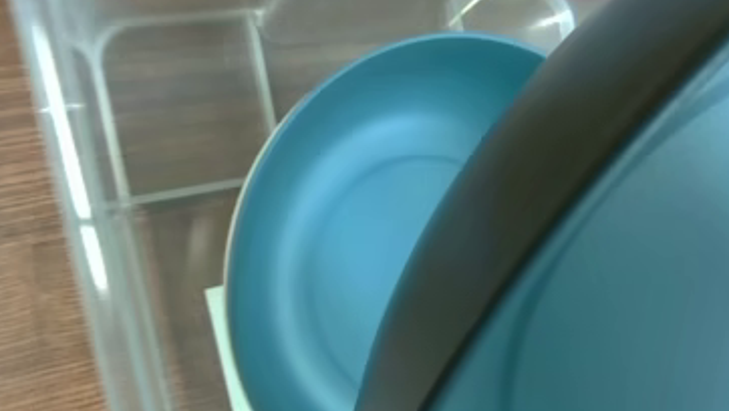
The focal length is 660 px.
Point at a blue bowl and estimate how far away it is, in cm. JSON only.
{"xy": [367, 150], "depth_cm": 27.8}
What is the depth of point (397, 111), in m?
0.27
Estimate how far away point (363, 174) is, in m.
0.28
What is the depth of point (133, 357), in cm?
28.1
